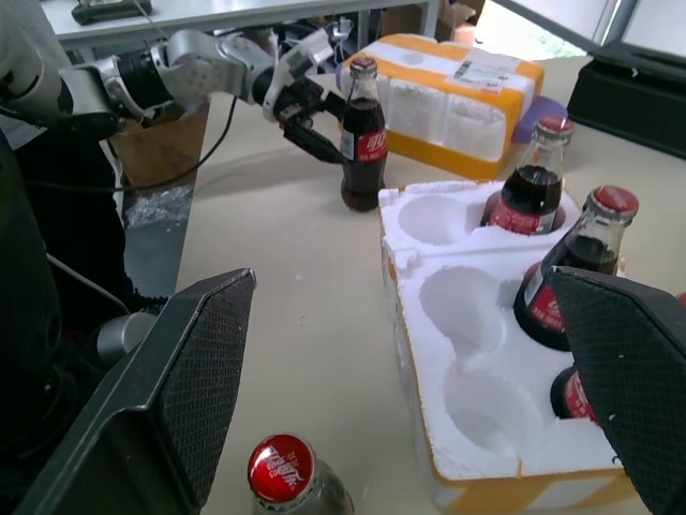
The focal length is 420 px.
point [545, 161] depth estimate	12.8in
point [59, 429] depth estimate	15.3in
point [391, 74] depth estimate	22.4in
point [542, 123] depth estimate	12.4in
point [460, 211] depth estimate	15.5in
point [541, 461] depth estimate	9.2in
